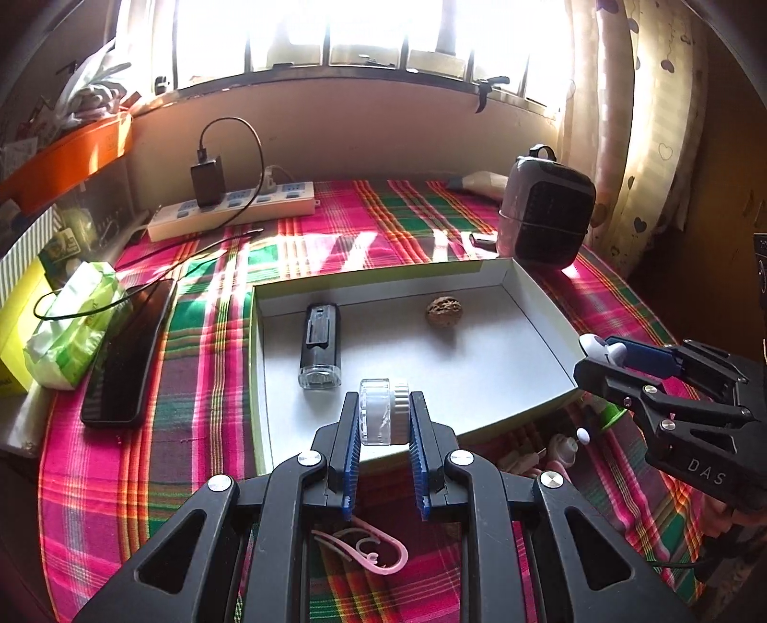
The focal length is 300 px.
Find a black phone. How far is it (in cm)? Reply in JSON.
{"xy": [129, 349], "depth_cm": 18.3}
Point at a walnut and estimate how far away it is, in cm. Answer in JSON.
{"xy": [443, 312], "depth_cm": 22.5}
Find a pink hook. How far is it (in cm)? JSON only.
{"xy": [369, 550], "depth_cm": 12.5}
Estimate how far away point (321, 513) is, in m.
0.062
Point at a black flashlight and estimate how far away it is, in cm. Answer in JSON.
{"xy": [319, 345], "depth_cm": 19.1}
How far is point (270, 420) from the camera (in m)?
0.171
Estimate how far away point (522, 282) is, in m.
0.259
